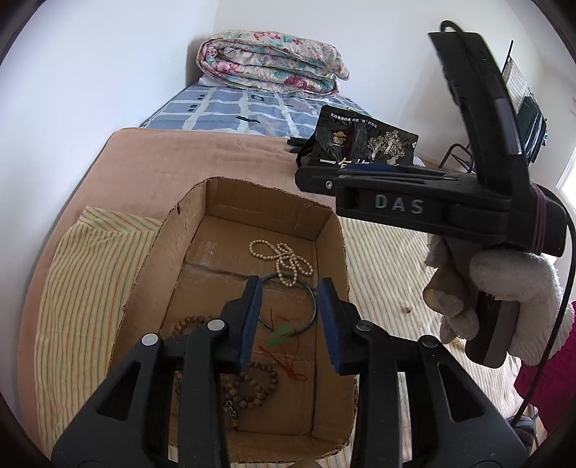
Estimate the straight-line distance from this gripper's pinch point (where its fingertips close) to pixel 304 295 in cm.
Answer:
11.6

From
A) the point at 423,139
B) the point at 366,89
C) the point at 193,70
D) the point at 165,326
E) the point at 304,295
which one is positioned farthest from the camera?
the point at 423,139

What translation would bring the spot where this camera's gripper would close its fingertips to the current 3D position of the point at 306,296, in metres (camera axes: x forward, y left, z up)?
(0.106, -0.020, -0.042)

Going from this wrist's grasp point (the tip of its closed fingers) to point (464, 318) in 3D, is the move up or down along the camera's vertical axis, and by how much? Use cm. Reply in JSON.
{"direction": "down", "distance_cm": 2.4}

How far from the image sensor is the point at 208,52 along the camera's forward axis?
701 mm

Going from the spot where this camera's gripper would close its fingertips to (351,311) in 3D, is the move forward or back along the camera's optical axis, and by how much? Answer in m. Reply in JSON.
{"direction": "back", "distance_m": 0.044}

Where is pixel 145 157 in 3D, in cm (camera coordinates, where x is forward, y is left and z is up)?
(34.2, 27.0, 13.2)

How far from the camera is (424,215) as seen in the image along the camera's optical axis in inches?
3.04

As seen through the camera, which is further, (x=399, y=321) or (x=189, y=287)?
(x=399, y=321)

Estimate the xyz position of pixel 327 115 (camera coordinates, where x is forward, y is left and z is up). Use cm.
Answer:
(33.2, -6.4, 18.5)

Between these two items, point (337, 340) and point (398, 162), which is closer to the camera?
point (337, 340)

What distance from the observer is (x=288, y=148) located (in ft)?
1.571

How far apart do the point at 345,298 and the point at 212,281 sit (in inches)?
5.31

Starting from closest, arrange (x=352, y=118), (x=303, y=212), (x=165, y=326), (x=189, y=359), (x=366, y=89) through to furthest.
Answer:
(x=189, y=359) → (x=165, y=326) → (x=303, y=212) → (x=352, y=118) → (x=366, y=89)

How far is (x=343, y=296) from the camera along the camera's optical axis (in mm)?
192

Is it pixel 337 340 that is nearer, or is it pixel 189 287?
pixel 337 340

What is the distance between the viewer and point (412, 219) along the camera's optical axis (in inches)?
3.20

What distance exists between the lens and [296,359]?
18.6 cm

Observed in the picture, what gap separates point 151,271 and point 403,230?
39.4 centimetres

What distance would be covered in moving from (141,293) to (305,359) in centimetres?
16.0

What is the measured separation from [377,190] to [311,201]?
0.172 m

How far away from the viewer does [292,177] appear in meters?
0.407

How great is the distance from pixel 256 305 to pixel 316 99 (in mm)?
1155

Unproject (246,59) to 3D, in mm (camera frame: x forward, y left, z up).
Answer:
(789, 190, 762)

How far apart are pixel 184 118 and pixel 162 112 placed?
10.7 centimetres

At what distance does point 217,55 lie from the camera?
75.3 cm

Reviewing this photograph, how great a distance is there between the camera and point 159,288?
0.568ft
